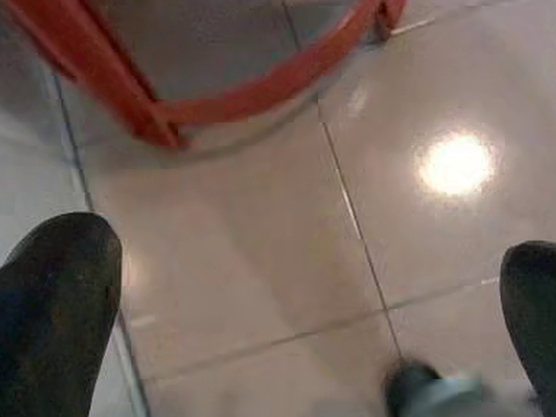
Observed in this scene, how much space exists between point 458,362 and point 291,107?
335 mm

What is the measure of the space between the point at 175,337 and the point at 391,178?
0.301 metres

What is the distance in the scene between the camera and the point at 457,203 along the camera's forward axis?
2.124 feet

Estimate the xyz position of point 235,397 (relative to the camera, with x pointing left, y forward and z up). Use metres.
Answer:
(0.047, 0.662, -0.212)

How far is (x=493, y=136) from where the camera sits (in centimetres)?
64.7

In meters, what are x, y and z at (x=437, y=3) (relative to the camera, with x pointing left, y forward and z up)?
(-0.177, 0.667, 0.228)

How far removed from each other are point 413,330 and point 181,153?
0.327 meters

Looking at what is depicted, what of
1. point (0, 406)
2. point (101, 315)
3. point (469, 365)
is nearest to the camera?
point (0, 406)

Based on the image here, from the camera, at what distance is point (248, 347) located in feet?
2.173

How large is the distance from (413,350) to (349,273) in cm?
10.7

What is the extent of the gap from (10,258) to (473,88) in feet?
2.100

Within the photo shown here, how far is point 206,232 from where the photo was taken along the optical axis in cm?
67.9

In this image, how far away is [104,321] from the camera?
0.306 ft

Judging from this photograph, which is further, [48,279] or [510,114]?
[510,114]

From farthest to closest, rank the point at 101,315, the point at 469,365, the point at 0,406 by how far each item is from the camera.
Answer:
the point at 469,365 > the point at 101,315 > the point at 0,406

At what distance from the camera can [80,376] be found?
83mm

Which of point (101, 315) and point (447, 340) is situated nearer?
point (101, 315)

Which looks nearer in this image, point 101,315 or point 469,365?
point 101,315

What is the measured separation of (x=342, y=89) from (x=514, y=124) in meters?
0.191

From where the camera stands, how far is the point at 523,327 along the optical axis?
0.316 ft

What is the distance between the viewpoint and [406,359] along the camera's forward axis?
637 mm

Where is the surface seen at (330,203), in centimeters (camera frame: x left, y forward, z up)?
(-5.8, 66.5, 0.5)

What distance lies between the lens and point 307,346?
65.5cm
